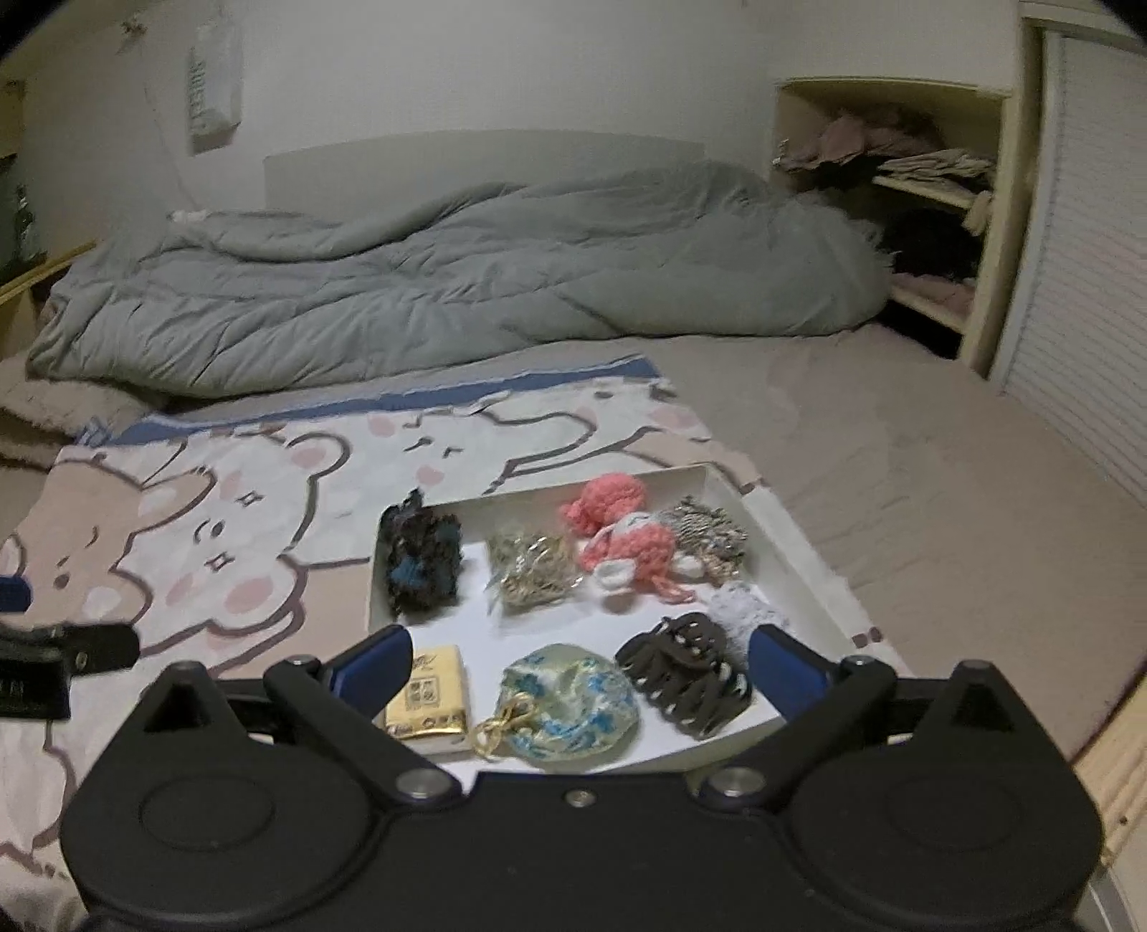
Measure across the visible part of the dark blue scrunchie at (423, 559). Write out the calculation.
Actual size ≈ 10.4 cm
Edges: (416, 490), (420, 615)
Size in pixels = √((420 - 416)² + (615 - 490)²) = 125 px
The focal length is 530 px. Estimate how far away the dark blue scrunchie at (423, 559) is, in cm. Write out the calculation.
Distance = focal length · actual size / size in pixels = 530 · 10.4 / 125 = 44.1 cm
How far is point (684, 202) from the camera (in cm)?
112.4
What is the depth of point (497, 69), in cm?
101.4
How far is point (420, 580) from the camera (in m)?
0.40
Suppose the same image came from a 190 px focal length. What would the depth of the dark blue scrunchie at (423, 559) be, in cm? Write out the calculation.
Distance = focal length · actual size / size in pixels = 190 · 10.4 / 125 = 15.8 cm
